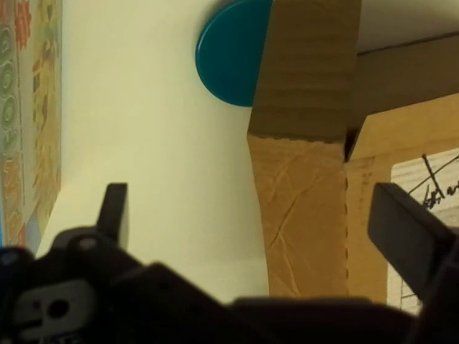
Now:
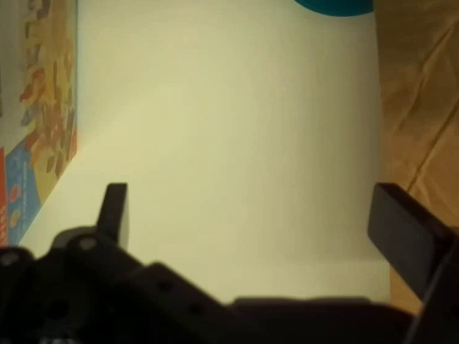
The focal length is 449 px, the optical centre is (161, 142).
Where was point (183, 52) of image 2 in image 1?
[139, 125]
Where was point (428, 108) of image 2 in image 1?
[280, 199]
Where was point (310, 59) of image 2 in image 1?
[228, 130]
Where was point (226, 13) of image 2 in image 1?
[169, 101]
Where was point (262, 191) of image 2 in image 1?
[197, 215]
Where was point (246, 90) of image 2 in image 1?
[185, 150]
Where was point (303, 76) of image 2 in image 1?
[224, 141]
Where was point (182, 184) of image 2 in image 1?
[140, 211]
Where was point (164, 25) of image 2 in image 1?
[125, 107]
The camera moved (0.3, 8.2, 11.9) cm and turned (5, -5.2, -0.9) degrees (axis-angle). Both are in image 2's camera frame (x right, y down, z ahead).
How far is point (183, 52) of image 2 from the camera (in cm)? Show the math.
In image 1: (139, 125)
Lens distortion: small
Without the rotation = (139, 125) rotated by (-5, 5.2, 0.9) degrees = (180, 164)
Shift in y = 164 − 52 = 112 px
Pixels from centre = 164 − 142 = 22 px
Depth = (focal length × move down − pixels from centre × move ahead) ÷ shift = (449 × 8.2 − 22 × 11.9) ÷ 112 = (3681.8 − 261.8) ÷ 112 = 3420 ÷ 112 = 30.5 cm
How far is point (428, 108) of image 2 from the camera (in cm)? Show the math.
In image 1: (280, 199)
Lens distortion: small
Without the rotation = (280, 199) rotated by (-5, 5.2, 0.9) degrees = (326, 244)
Shift in y = 244 − 108 = 136 px
Pixels from centre = 244 − 142 = 102 px
Depth = (focal length × move down − pixels from centre × move ahead) ÷ shift = (449 × 8.2 − 102 × 11.9) ÷ 136 = (3681.8 − 1213.8) ÷ 136 = 2468 ÷ 136 = 18.1 cm
